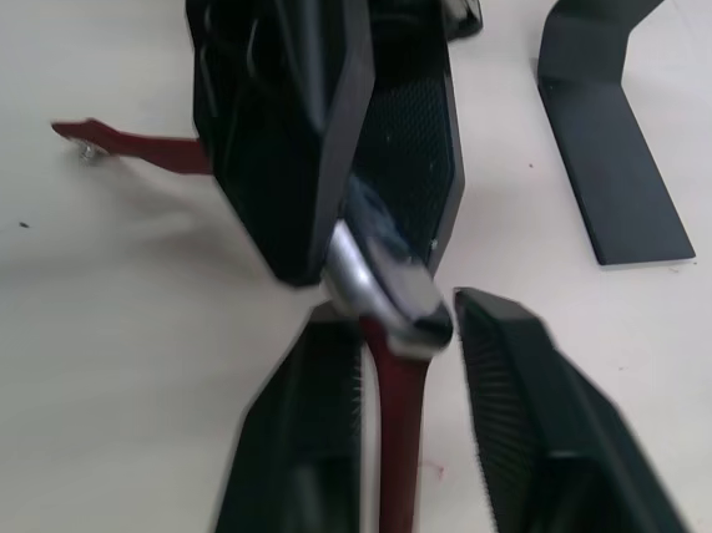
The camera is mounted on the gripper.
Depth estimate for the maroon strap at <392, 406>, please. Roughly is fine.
around 8 centimeters

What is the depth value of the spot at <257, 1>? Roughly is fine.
around 7 centimeters

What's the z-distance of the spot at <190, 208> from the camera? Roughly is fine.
around 15 centimeters

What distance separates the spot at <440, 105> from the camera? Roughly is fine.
around 11 centimeters

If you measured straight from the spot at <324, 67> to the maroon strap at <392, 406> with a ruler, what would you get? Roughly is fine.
around 5 centimeters

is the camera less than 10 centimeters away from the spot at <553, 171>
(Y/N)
N

